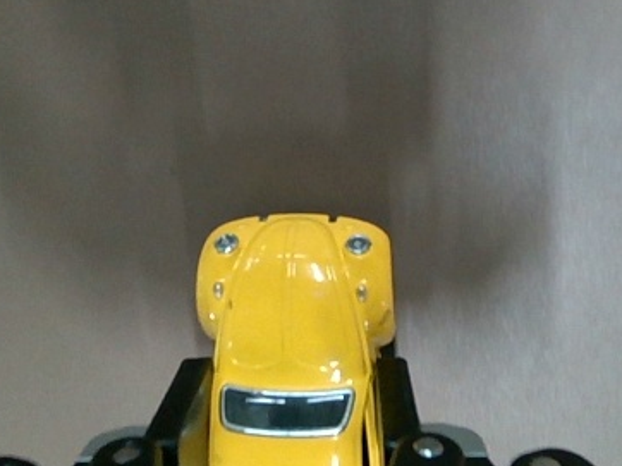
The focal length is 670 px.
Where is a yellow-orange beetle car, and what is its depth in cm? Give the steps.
Position in the image: (294, 286)
Opposite edges: (213, 386), (371, 386)
Span in pixels = 371 - 213 = 158 px
True span ≈ 3.2 cm
Depth = focal length × true span / span in pixels = 670 × 3.2 / 158 = 13.6 cm
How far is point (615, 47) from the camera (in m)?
0.159
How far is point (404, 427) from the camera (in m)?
0.126
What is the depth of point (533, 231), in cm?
16.8
